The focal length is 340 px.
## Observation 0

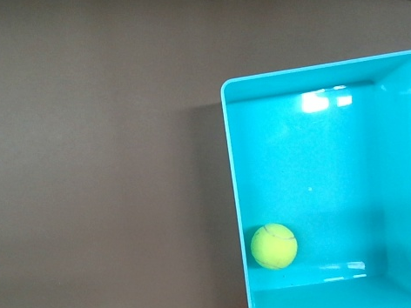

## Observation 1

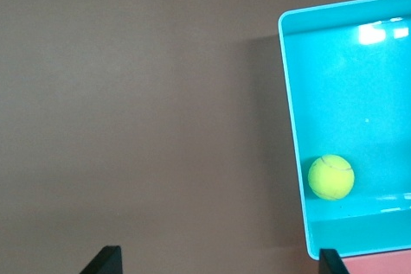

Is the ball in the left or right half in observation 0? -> right
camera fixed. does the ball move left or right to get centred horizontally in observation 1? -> left
